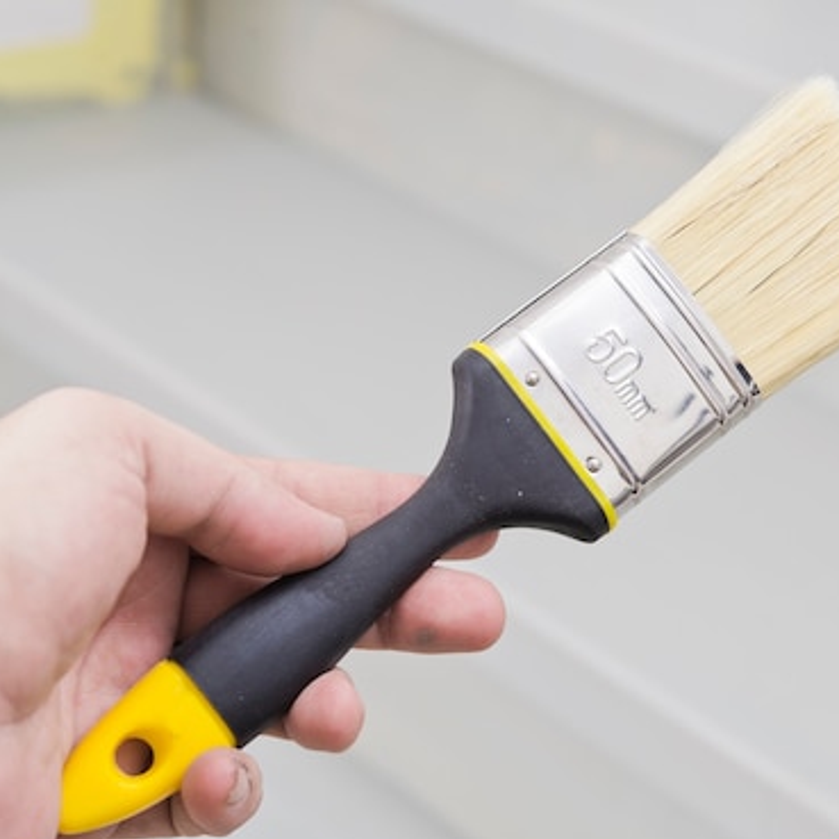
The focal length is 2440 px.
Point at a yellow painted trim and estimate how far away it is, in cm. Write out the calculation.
Pixel: (551, 433)
Edges: (483, 344), (617, 524)
Size in the image = √((617 - 483)² + (524 - 344)²) = 224 px
Actual size ≈ 5.0 cm
Depth = focal length · actual size / size in the image = 2440 · 5.0 / 224 = 54.5 cm
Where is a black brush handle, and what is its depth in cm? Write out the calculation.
Pixel: (328, 601)
Edges: (60, 815), (546, 433)
Size in the image = √((546 - 60)² + (815 - 433)²) = 618 px
Actual size ≈ 14.0 cm
Depth = focal length · actual size / size in the image = 2440 · 14.0 / 618 = 55.3 cm
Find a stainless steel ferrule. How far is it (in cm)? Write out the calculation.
Pixel: (626, 369)
Edges: (560, 280), (690, 458)
Size in the image = √((690 - 560)² + (458 - 280)²) = 220 px
Actual size ≈ 4.9 cm
Depth = focal length · actual size / size in the image = 2440 · 4.9 / 220 = 54.3 cm
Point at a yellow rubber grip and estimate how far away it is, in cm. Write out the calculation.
Pixel: (151, 726)
Edges: (60, 828), (201, 692)
Size in the image = √((201 - 60)² + (828 - 692)²) = 196 px
Actual size ≈ 4.4 cm
Depth = focal length · actual size / size in the image = 2440 · 4.4 / 196 = 54.8 cm
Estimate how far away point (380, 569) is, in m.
0.557
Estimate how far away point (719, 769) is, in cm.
67.2
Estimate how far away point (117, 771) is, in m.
0.551
